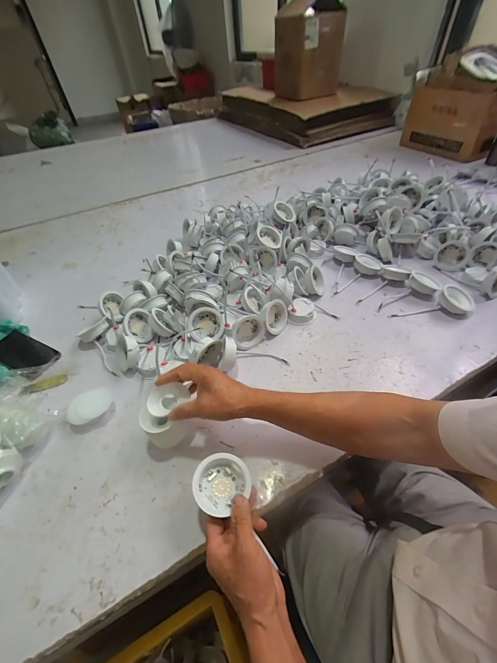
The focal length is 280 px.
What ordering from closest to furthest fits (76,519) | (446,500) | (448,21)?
(76,519), (446,500), (448,21)

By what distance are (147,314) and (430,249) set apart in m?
0.716

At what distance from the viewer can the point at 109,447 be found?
449 mm

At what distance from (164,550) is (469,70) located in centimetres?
167.4

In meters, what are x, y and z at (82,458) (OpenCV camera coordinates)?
(-0.266, 0.202, 0.443)

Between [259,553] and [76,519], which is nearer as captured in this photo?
[259,553]

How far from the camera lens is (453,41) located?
1.122 metres

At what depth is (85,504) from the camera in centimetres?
39.6

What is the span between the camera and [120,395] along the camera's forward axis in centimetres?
51.3

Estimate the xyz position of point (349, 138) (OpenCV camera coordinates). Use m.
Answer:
(0.556, -1.060, 1.524)

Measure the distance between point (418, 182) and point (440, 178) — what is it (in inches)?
2.83

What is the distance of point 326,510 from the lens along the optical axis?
0.473 m

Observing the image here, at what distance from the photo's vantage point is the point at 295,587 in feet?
1.363

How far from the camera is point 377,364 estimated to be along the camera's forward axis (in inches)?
20.42

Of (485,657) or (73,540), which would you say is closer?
(485,657)

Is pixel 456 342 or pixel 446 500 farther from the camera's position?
pixel 456 342

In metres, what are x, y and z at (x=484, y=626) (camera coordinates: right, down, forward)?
(0.175, 0.219, 0.206)

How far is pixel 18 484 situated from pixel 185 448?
25.5 cm

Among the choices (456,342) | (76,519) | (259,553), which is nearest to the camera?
(259,553)

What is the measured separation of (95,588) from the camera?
0.334 metres

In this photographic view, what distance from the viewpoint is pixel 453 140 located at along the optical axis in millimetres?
1128

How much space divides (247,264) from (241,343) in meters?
0.250

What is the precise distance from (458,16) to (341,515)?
1.753 m
